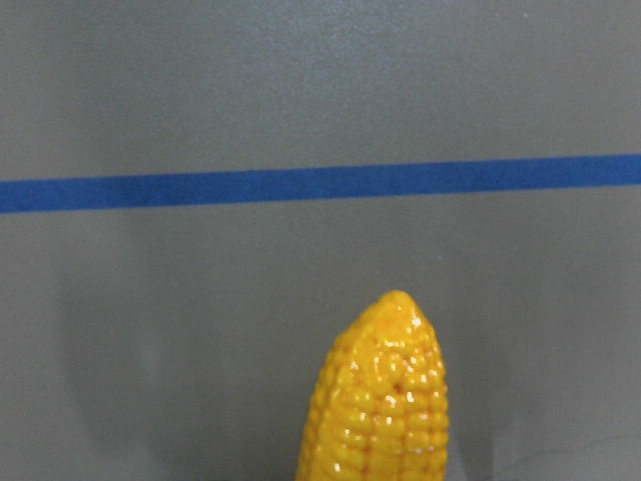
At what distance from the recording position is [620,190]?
15.2cm

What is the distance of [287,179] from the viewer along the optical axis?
0.148 meters

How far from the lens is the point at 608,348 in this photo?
0.510 ft

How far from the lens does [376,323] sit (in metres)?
0.130

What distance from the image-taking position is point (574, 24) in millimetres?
148

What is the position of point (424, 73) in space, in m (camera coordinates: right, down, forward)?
(0.033, -0.053, 0.148)

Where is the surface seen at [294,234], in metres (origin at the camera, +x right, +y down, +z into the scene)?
(-0.008, -0.001, 0.150)

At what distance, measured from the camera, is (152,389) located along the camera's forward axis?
0.151 meters

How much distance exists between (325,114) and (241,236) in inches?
1.86

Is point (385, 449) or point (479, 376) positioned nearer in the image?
point (385, 449)

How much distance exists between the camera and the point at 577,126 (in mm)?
150

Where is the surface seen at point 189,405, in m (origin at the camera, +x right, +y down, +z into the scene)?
(-0.043, 0.055, 0.152)

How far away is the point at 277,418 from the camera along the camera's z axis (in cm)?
15.3

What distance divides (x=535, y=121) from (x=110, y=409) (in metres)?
0.167

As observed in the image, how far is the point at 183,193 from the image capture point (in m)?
0.148

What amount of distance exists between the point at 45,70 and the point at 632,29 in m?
0.188

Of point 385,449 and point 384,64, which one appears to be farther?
point 384,64

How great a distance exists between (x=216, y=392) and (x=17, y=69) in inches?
4.73

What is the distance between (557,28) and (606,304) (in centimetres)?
9.2

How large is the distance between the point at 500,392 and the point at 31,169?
169 mm
